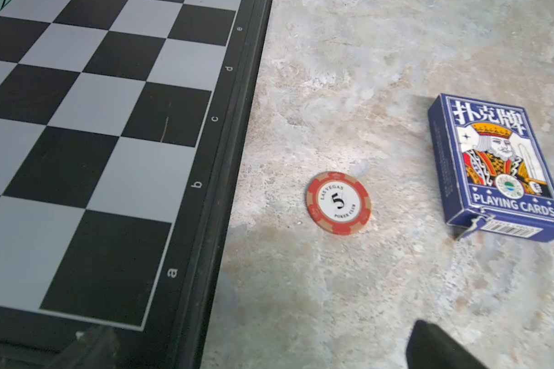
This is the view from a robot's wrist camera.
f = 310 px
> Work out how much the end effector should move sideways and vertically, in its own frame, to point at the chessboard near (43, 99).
12.3 centimetres to the left and 4.1 centimetres up.
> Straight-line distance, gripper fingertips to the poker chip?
About 10.7 centimetres.
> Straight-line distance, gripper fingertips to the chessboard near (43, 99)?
About 16.8 centimetres.
